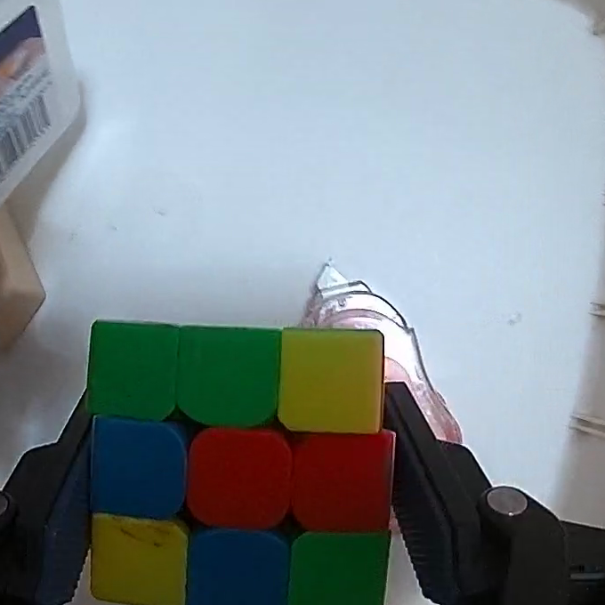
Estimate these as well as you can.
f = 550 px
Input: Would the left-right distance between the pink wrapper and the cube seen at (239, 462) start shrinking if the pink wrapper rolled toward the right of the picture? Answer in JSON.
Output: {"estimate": "no"}
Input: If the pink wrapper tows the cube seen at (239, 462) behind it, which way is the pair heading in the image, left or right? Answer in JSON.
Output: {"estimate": "right"}
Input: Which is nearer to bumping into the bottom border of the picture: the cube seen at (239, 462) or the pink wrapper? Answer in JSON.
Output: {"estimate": "the cube"}
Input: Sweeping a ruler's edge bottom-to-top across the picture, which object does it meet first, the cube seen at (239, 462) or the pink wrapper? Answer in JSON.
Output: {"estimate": "the cube"}
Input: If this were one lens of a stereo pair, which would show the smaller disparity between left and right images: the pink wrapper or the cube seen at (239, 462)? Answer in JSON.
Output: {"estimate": "the pink wrapper"}
